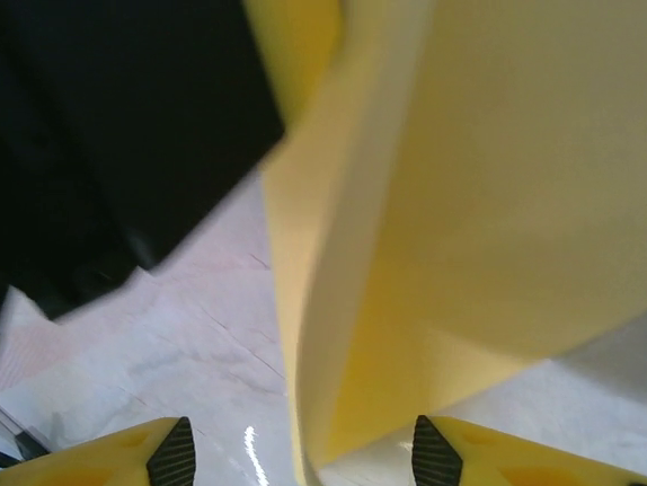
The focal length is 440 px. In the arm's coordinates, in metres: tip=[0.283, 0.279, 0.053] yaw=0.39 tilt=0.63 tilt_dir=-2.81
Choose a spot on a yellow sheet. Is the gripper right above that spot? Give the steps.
Yellow sheet: at (464, 188)
Going straight down, the gripper lands at: (396, 341)
Gap right in the picture ≈ 0.013 m
Gap up in the picture ≈ 0.045 m
Picture right, in the arm's axes = (cos(yaw), sin(yaw)) = (cos(0.39), sin(0.39)) = (0.925, 0.380)
Picture up, in the arm's axes = (-sin(yaw), cos(yaw)) = (-0.380, 0.925)
Move = gap right · picture right + gap up · picture up = 0.013 · (0.925, 0.380) + 0.045 · (-0.380, 0.925) = (-0.005, 0.047) m
New position = tip + move = (0.283, 0.279) + (-0.005, 0.047) = (0.278, 0.326) m
Length of the move = √((-0.005)² + 0.047²) = 0.047 m
Lined up (within 0.02 m)? 0.047 ≥ 0.02, so no
